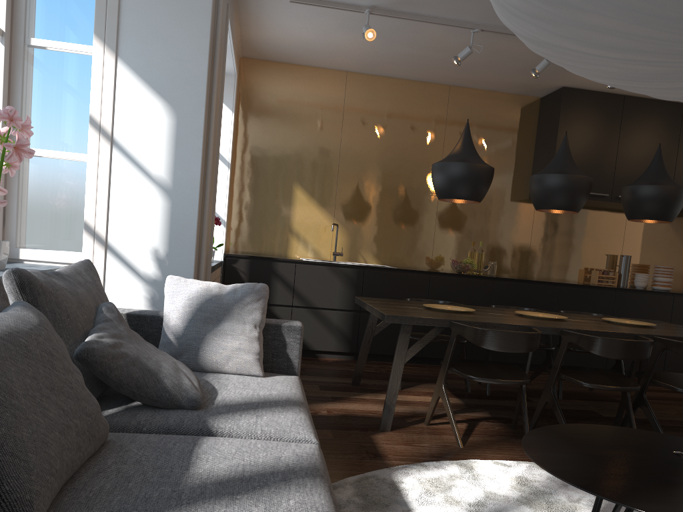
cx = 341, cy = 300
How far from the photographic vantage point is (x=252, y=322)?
105 inches

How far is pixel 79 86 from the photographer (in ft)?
63.9

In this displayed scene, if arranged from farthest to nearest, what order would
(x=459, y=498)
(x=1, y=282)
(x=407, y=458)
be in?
(x=407, y=458) > (x=459, y=498) > (x=1, y=282)

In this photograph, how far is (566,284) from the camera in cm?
570

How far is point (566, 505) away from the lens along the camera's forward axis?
257cm

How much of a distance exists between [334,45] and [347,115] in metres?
0.87

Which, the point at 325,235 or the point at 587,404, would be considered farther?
the point at 325,235

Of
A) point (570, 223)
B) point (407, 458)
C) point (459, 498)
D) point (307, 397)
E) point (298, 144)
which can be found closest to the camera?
point (459, 498)

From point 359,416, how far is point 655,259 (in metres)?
4.60

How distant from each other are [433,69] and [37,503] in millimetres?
5384

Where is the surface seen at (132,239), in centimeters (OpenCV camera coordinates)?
(-108, -31, 306)

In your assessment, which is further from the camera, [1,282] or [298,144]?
[298,144]

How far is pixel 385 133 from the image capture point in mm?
6011

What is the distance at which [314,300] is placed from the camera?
17.6 ft

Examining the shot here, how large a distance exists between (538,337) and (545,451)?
153 centimetres

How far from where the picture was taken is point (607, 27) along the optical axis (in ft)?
3.50

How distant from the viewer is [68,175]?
64.9 feet

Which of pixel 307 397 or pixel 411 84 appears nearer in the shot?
pixel 307 397

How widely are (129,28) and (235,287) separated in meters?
1.44

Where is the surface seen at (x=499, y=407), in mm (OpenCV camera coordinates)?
(1138, 766, 4236)

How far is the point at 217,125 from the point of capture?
3.84m

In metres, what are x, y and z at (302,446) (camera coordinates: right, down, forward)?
(-0.12, 0.45, 1.83)

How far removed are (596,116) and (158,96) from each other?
4.51m
